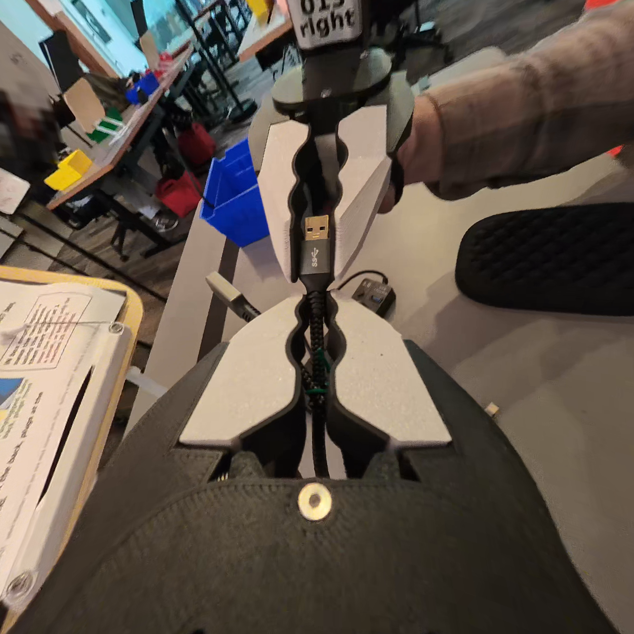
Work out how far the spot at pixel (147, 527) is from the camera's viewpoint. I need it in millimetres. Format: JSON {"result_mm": 46}
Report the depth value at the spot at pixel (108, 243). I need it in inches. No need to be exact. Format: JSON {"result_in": 127}
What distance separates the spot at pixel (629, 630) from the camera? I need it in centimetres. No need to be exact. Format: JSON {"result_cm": 17}
